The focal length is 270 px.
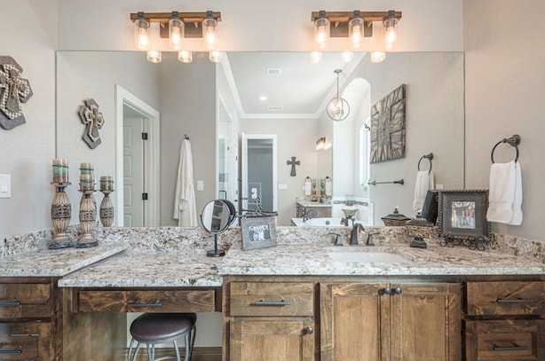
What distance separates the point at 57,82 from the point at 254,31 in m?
1.33

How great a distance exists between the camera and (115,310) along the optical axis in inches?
50.8

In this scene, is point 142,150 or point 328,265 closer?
point 328,265

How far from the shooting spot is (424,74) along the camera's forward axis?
188 centimetres

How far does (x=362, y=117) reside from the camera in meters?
2.21

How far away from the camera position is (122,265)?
1.49 metres

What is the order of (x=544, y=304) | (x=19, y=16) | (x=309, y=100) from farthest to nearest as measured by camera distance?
1. (x=309, y=100)
2. (x=19, y=16)
3. (x=544, y=304)

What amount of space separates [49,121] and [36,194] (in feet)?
1.53

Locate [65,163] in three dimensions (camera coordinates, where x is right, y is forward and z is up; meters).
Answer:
(-1.24, 1.65, 0.10)

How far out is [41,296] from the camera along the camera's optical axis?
4.09ft

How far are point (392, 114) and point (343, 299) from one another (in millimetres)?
1409

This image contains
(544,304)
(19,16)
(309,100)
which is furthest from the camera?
(309,100)

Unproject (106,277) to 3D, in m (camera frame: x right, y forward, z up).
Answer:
(-0.79, 1.30, -0.46)

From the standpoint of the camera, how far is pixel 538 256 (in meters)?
1.29

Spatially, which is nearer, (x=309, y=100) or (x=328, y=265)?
(x=328, y=265)

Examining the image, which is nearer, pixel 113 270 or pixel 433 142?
pixel 113 270

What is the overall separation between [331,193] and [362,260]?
2.05ft

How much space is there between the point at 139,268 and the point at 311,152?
1.48 meters

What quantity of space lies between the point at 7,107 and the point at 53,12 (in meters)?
0.77

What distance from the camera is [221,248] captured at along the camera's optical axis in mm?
1828

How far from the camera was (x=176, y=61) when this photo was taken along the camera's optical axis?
6.23ft

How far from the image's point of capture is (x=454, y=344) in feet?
4.04

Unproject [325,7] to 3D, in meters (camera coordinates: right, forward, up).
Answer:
(0.35, 1.78, 1.14)
